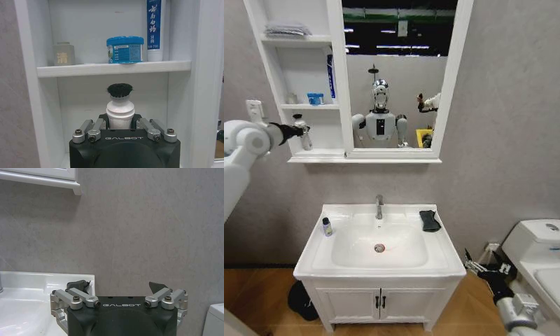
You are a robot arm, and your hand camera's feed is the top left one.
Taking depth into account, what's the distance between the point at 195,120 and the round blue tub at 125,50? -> About 6.7 inches.
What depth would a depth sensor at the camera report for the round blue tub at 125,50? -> I'd estimate 9.0 inches.
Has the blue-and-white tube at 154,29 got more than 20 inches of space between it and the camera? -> No.
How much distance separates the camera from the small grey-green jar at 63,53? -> About 10.3 inches.
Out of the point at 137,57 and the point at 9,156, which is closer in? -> Should be the point at 137,57.
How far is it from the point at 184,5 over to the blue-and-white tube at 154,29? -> 2.5 inches or so.
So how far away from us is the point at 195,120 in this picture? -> Approximately 9.3 inches.
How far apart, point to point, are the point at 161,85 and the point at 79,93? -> They're about 7.8 inches apart.
